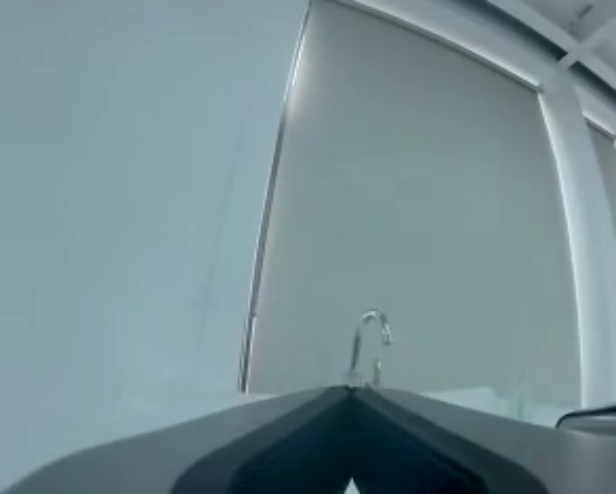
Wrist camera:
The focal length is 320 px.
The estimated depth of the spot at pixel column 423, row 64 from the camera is 1365mm.
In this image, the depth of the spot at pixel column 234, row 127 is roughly 872mm.
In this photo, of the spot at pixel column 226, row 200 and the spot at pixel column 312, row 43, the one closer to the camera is the spot at pixel column 226, row 200.
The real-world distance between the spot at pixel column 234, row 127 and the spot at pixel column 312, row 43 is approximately 685mm.
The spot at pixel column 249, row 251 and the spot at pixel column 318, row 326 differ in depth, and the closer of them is the spot at pixel column 249, row 251.
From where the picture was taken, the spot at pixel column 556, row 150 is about 1480mm away.
